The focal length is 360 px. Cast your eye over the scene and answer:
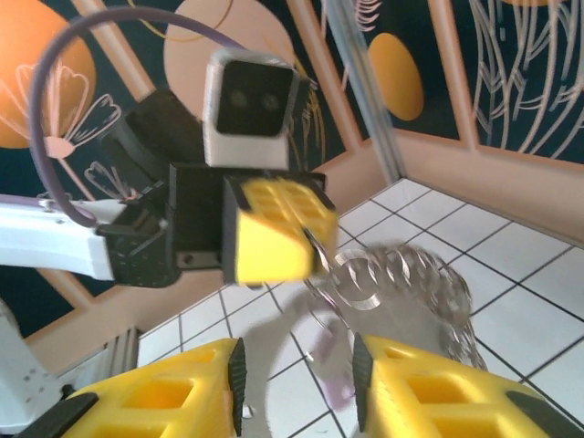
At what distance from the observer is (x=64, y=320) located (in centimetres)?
77.5

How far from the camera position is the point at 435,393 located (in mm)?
71

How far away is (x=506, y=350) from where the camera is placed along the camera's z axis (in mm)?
417

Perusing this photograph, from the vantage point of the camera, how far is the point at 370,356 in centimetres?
7.6

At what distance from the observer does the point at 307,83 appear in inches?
8.09

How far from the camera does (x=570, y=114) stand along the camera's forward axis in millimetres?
430

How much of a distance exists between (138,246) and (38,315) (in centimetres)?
63.1

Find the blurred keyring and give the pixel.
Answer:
(411, 287)

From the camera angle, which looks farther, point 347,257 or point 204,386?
point 347,257

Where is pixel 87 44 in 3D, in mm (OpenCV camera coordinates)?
(-358, -312, 624)

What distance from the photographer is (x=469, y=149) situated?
62.7cm

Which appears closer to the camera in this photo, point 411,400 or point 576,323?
point 411,400

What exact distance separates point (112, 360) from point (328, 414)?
0.52 metres

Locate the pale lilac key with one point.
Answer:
(330, 370)

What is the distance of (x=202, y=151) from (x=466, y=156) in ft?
1.75

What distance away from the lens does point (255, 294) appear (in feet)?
2.39

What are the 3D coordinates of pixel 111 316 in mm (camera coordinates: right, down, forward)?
(-405, 210, 807)

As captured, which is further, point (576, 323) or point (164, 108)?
point (576, 323)

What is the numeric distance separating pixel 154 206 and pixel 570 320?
1.537 ft
